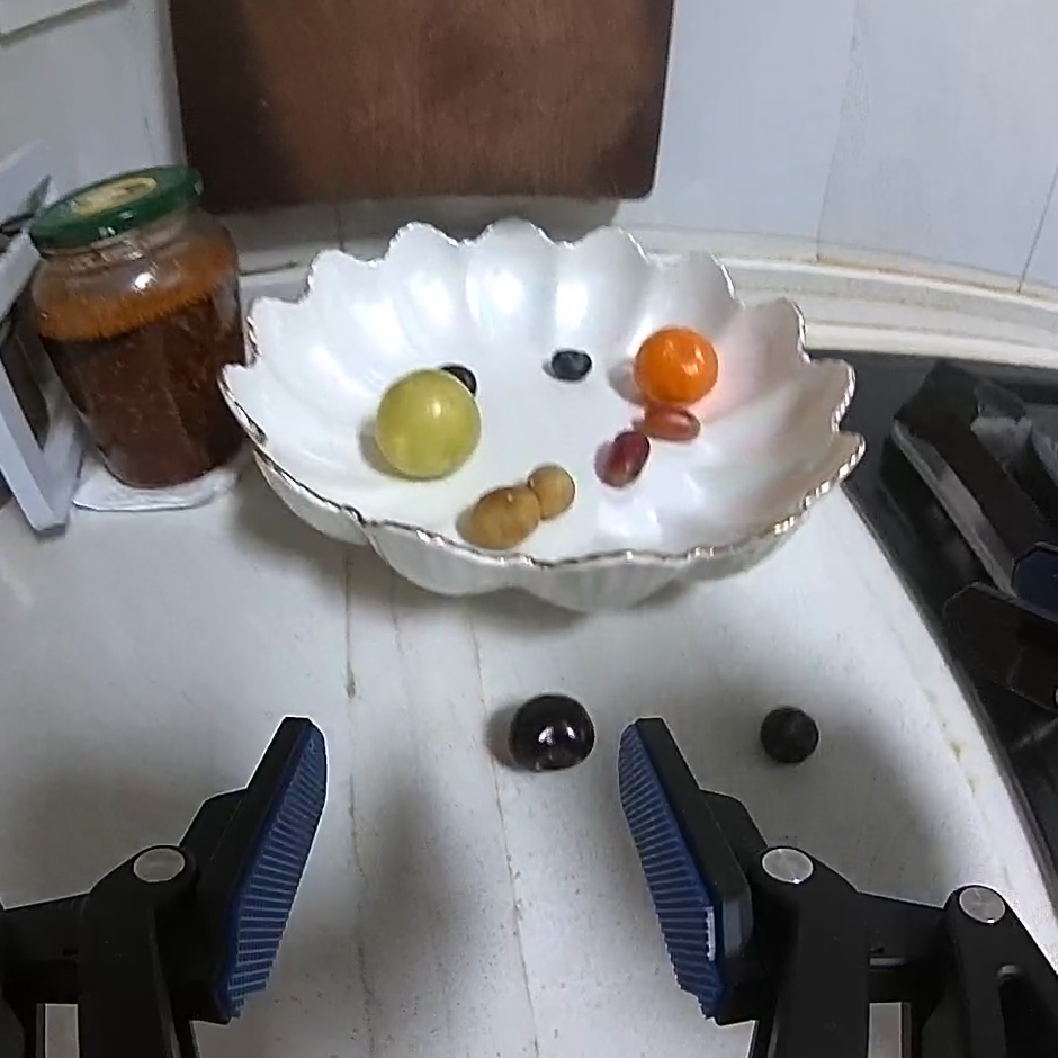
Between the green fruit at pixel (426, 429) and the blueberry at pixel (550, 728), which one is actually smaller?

The blueberry

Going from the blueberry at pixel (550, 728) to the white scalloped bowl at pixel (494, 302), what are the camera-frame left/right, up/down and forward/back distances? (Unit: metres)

0.012 metres to the left, 0.206 metres up, 0.177 metres forward

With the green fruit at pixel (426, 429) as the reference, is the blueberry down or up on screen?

Down

